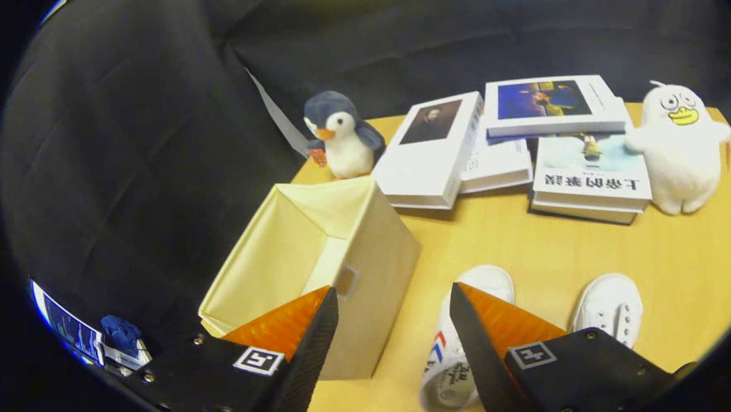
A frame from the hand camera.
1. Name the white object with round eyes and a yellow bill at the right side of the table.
A plush duck toy
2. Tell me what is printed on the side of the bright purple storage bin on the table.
The storage bin on the table isn't purple; it is cream or beige, and no printing is visible on it.
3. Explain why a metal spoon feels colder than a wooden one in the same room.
Metal conducts heat away from your hand faster than wood does, so it feels colder even at the same temperature.
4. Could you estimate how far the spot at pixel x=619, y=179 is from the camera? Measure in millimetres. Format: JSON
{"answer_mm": 230}
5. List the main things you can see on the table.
Books, two plush toys, a pair of shoes, a storage bin
